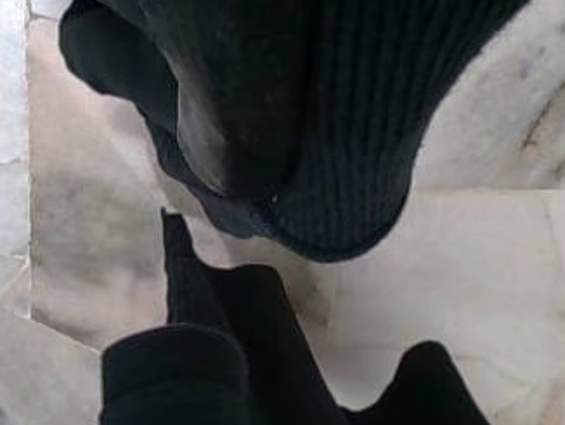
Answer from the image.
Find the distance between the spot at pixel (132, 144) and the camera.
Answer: ~0.657 meters
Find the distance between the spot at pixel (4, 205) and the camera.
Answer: ~0.650 meters
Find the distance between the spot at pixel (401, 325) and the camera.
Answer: ~0.781 meters
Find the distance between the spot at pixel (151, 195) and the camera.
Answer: ~0.674 meters
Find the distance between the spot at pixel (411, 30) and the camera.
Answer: ~0.087 meters
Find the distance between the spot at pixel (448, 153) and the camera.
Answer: ~0.730 meters
